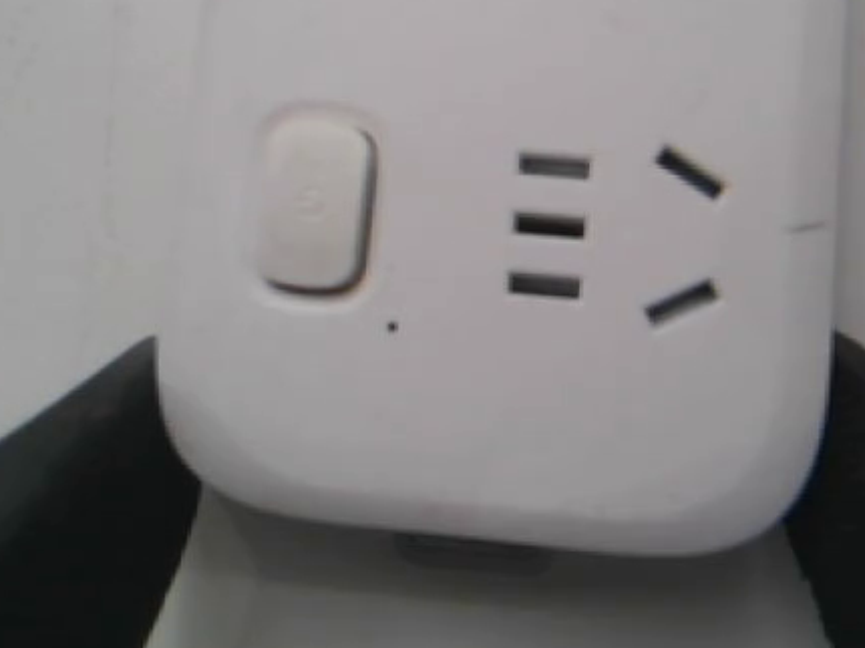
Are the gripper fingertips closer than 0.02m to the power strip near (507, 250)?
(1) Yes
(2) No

2

